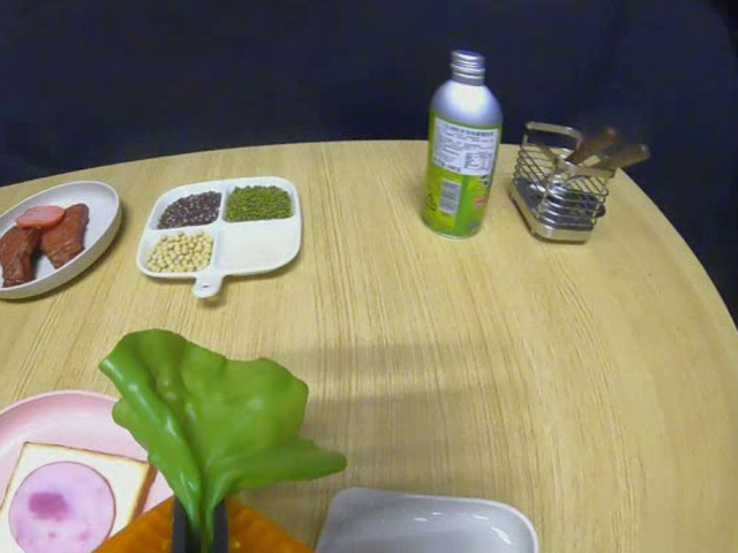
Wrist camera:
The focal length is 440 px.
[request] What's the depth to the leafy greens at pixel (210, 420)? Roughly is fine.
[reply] 14 centimeters
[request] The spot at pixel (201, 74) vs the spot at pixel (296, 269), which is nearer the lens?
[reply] the spot at pixel (296, 269)
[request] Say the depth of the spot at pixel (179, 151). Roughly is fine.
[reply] 69 centimeters
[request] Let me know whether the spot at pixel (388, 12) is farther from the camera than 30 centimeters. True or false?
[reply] true
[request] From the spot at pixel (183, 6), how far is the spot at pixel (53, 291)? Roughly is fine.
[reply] 50 centimeters
